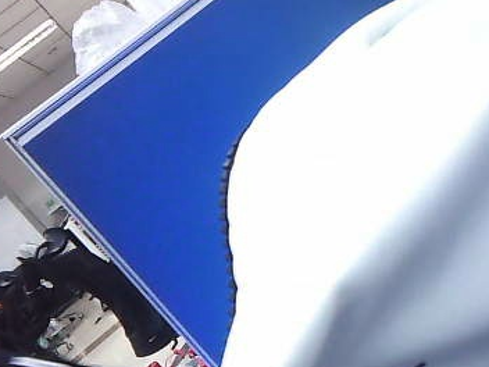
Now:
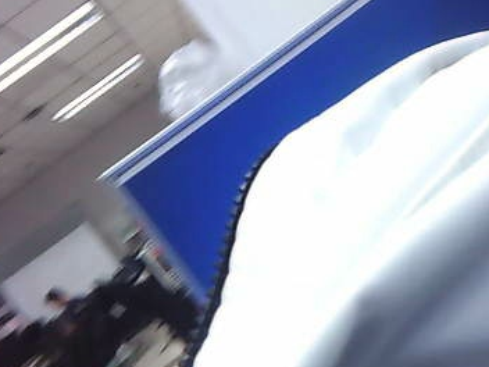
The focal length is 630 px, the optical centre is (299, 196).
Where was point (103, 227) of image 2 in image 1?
[24, 200]
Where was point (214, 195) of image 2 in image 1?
[127, 154]
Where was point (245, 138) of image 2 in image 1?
[156, 94]
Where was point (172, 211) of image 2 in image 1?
[83, 173]
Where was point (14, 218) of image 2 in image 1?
out of view
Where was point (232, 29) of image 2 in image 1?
out of view
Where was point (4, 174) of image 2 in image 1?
out of view
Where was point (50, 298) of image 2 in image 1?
out of view
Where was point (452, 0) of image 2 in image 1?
out of view
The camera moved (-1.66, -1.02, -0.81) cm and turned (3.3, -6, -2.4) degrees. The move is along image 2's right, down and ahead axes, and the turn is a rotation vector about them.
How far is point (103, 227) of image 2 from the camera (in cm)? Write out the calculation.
Same point in image 1: (24, 200)
Lens distortion: small
Corrected for the turn = (24, 200) rotated by (-3.3, 6, 2.4) degrees = (98, 226)
Shift in x = 98 - 103 = -5 px, too small to triangulate
Depth by eye: about 415.3 cm
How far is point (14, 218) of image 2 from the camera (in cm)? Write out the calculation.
Same point in image 1: out of view, so can't triangulate
Depth by eye: about 417.4 cm
